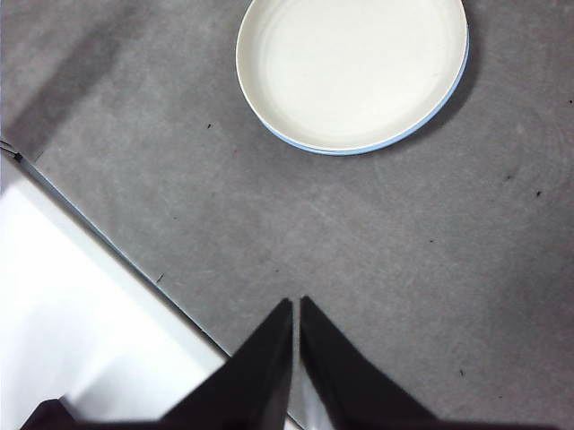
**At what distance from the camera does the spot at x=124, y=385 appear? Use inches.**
Approximately 14.1in.

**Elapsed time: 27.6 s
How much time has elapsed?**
27.6 seconds have elapsed.

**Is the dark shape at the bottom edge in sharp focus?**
No, it's blurry.

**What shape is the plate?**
The plate is round.

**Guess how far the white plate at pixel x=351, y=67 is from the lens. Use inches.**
Approximately 14.8in.

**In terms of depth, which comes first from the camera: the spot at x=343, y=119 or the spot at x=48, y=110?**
The spot at x=343, y=119.

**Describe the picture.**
A pale plate with a blue rim sits on a worn grey surface, with a white area at the lower left and a blurry dark shape at the bottom edge.

